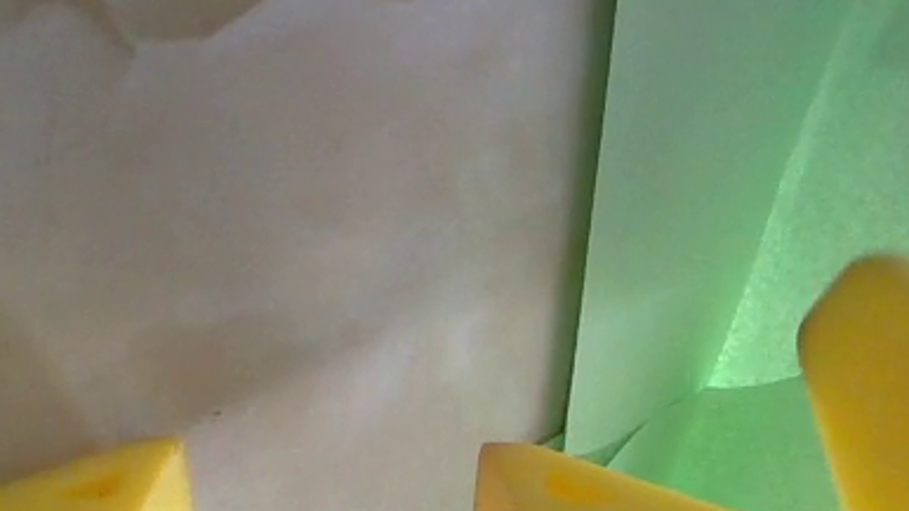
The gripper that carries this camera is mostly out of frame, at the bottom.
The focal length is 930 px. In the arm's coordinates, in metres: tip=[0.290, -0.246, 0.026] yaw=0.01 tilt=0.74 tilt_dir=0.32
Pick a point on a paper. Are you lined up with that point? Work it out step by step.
Paper: at (808, 111)
Going straight down, the gripper lands at: (261, 437)
Error right in the picture ~ 0.123 m
Error up in the picture ~ 0.021 m
Picture right, in the arm's axes = (cos(yaw), sin(yaw)) = (cos(0.01), sin(0.01)) = (1.000, 0.010)
Picture up, in the arm's axes = (-sin(yaw), cos(yaw)) = (-0.010, 1.000)
Move = error right * picture right + error up * picture up = 0.123 * (1.000, 0.010) + 0.021 * (-0.010, 1.000) = (0.123, 0.022) m
New position = tip + move = (0.290, -0.246) + (0.123, 0.022) = (0.413, -0.224) m
Length of the move = sqrt(0.123**2 + 0.022**2) = 0.125 m
Lined up (within 0.02 m)? 0.125 >= 0.02, so no
